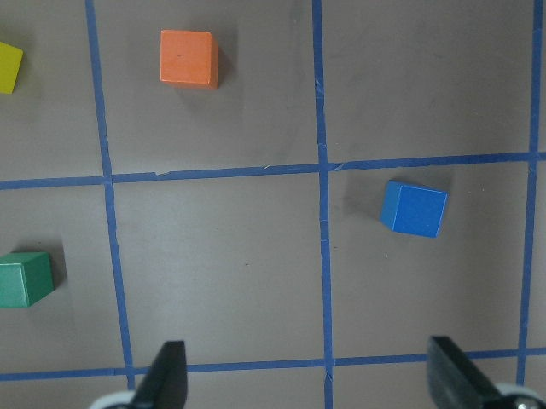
Input: is the spot at pixel <121, 123> further away than 75 centimeters from cam
Output: No
Input: What's the depth to the spot at pixel <321, 246> in centimeters?
Output: The camera is separated from the spot at pixel <321, 246> by 46.0 centimeters.
Input: Give me the range from the camera to the spot at pixel <229, 354>. (in centimeters)
Output: Along the camera's viewing axis, the spot at pixel <229, 354> is 48.2 centimeters out.
Input: Find the distance between the spot at pixel <363, 90> and the camera. (in centimeters)
Output: The z-distance from the camera to the spot at pixel <363, 90> is 43.2 centimeters.
Input: Find the depth of the spot at pixel <242, 245>. (in centimeters)
Output: The z-distance from the camera to the spot at pixel <242, 245> is 46.0 centimeters.
Input: Taking depth into account, what's the distance between the spot at pixel <121, 123> and the spot at pixel <363, 90> in centimeters?
Output: The Euclidean distance from the spot at pixel <121, 123> to the spot at pixel <363, 90> measures 26.8 centimeters.
